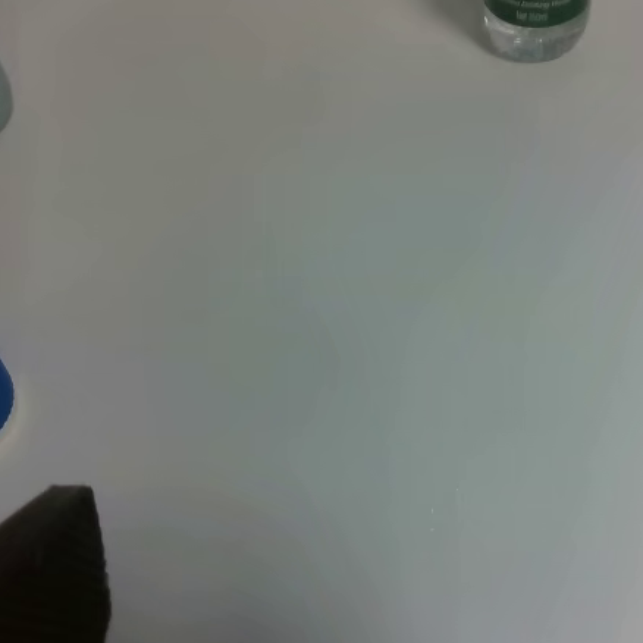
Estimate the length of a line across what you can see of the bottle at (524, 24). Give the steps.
True size ≈ 5.8 cm
Edges: (486, 24), (586, 24)
Apparent size = 586 − 486 = 100 px
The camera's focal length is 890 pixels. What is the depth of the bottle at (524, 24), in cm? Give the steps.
Distance from the camera = focal length × true size ÷ apparent size = 890 × 5.8 ÷ 100 = 51.6 cm
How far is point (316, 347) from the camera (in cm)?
39.6
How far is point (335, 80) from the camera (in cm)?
51.1
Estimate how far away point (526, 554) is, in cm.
33.7
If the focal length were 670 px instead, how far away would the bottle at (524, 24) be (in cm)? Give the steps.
Distance from the camera = focal length × true size ÷ apparent size = 670 × 5.8 ÷ 100 = 38.9 cm
